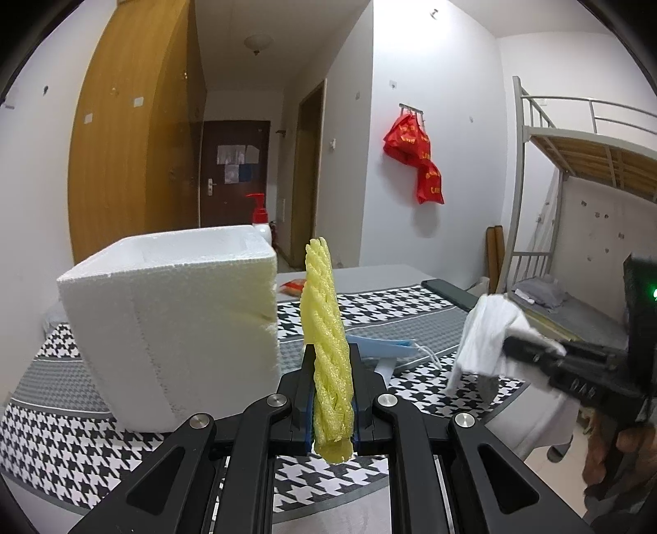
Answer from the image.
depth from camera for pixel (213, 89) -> 256.8 cm
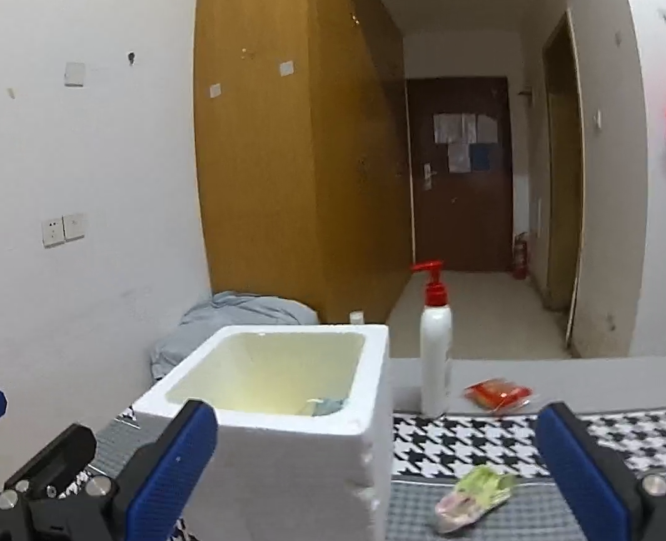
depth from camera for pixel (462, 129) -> 347.9 cm
